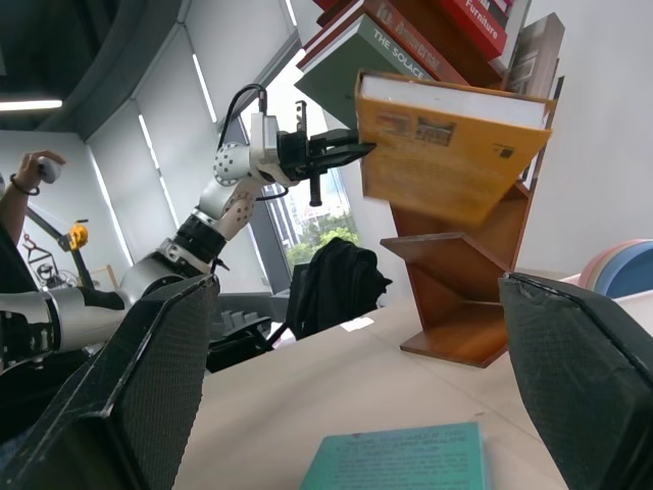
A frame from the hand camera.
Need to know if the wooden bookshelf near x=463, y=297 is further from the camera than the book near x=449, y=153. Answer yes or no. -> Yes
I'd like the distance from the camera to the point at x=461, y=372. [meters] Round it. Leave out the unit. -> 0.48
Which object, the point at x=558, y=319 or the point at x=227, y=170, has more distance to the camera? -> point at x=227, y=170
How far off is the point at x=534, y=345 from whoever took this picture (meters)? Round it. Leave out the unit. -> 0.08
I want to know how far the point at x=370, y=336 is from the camera. [meters] Round it. Leave out the unit. -> 0.70
For this image, determine the depth of the point at x=106, y=359. [meters] Round it. Leave out the unit. -> 0.06
In this picture, how far from the camera is the point at x=379, y=37 (meters)? Round it. Leave out the unit. -> 0.41
